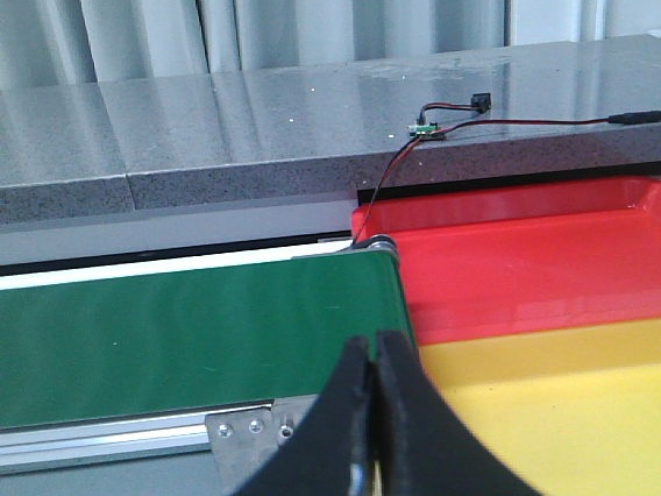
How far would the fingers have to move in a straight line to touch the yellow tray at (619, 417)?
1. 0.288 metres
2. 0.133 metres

1. 0.288 metres

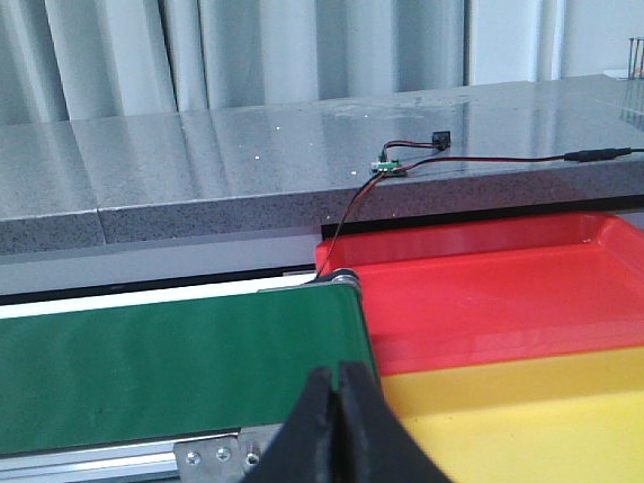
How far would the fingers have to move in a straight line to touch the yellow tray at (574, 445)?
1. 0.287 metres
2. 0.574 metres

1. 0.287 metres

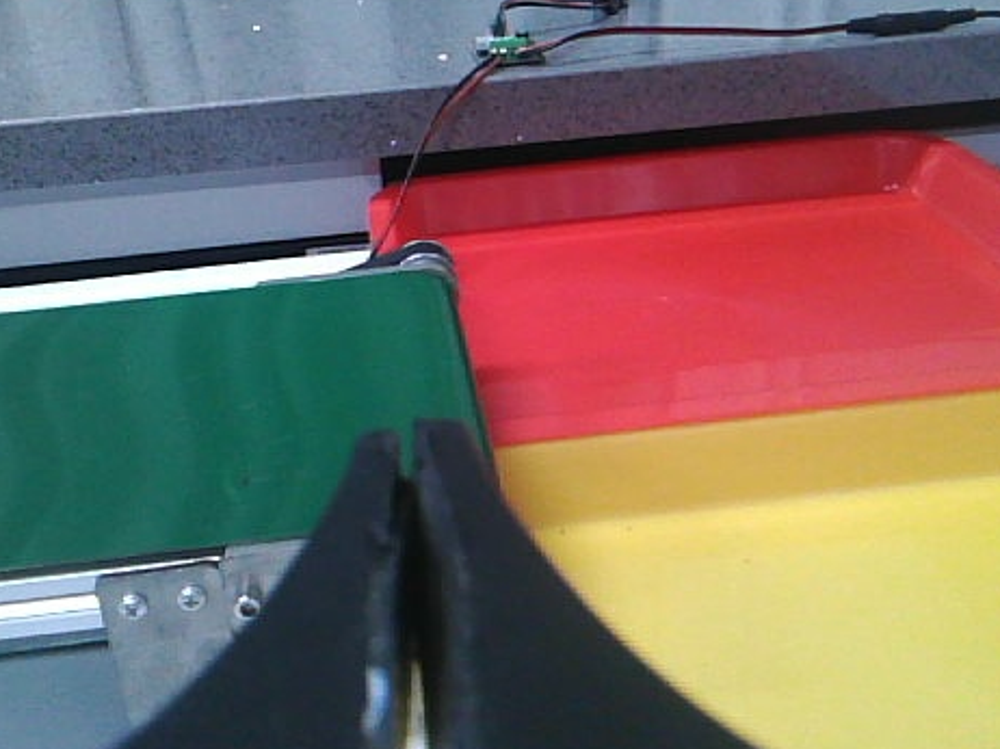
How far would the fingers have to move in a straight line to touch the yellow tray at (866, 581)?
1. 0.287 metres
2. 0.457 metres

1. 0.287 metres

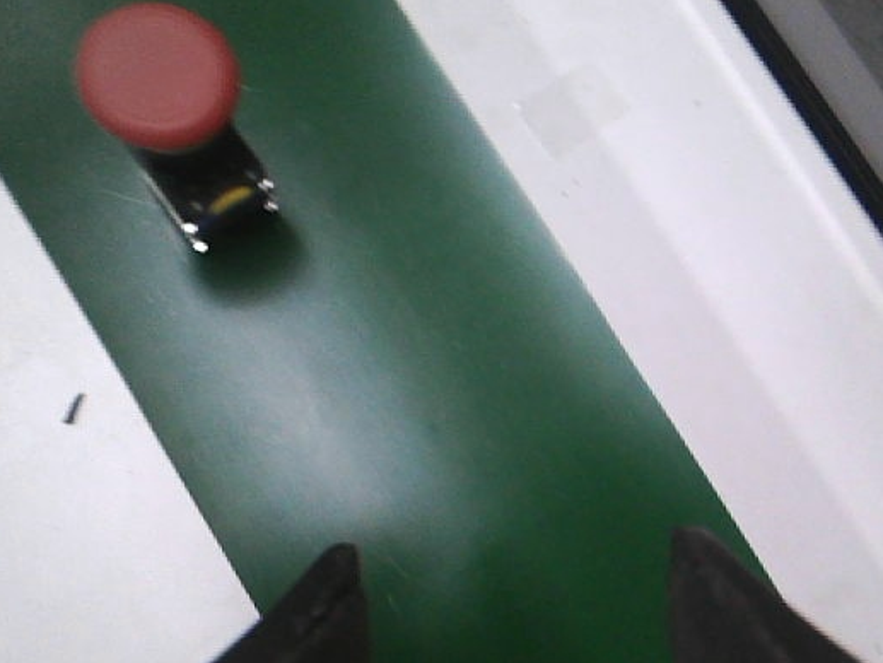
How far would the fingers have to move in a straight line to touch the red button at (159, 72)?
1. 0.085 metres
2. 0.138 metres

2. 0.138 metres

